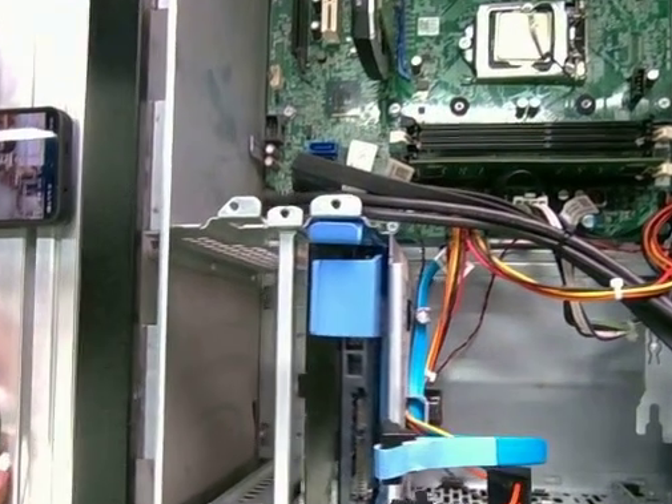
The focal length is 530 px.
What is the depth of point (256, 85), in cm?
31.6
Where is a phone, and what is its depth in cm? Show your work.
Pixel: (20, 148)
Edges: (21, 109), (21, 226)
Span in pixels = 226 - 109 = 117 px
Physical span ≈ 7.9 cm
Depth = focal length * physical span / span in pixels = 530 * 7.9 / 117 = 35.8 cm
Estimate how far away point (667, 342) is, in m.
0.22
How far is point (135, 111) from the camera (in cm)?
17.1
